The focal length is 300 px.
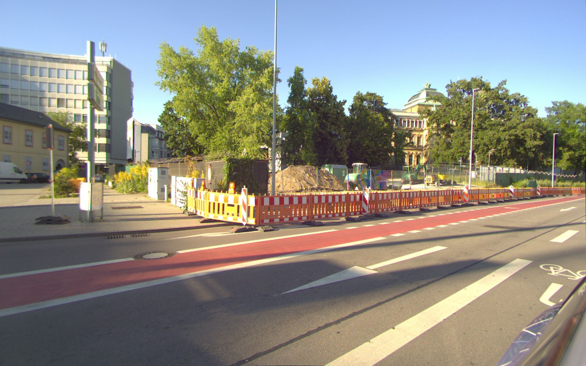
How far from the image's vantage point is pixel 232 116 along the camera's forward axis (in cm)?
4165

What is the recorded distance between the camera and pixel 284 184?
921 inches

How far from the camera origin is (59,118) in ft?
202

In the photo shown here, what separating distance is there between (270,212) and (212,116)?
3239 cm

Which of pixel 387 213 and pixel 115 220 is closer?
pixel 115 220

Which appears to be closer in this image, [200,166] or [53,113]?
[200,166]

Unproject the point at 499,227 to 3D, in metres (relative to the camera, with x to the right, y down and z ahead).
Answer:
(6.90, 1.51, 9.96)

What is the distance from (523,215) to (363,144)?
3804 cm

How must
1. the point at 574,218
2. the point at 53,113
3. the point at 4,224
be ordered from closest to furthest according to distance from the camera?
the point at 4,224 → the point at 574,218 → the point at 53,113

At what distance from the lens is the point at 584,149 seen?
2783 inches

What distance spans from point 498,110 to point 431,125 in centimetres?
1457

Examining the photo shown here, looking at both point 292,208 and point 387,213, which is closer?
point 387,213

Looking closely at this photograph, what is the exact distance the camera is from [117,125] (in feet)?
245

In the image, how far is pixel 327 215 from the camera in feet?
38.2

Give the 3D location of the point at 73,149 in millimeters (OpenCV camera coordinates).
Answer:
(-43257, -5862, 60769)

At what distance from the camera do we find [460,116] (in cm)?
6355

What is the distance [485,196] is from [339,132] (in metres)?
30.5

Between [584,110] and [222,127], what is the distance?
8360cm

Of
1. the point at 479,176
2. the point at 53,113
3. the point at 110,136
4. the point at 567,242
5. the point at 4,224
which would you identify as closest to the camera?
the point at 567,242

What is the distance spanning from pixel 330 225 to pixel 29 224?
9.40 m

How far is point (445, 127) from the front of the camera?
7334cm

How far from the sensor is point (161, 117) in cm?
4987

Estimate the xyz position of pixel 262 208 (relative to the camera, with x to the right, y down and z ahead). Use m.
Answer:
(-1.22, 1.27, 13.83)
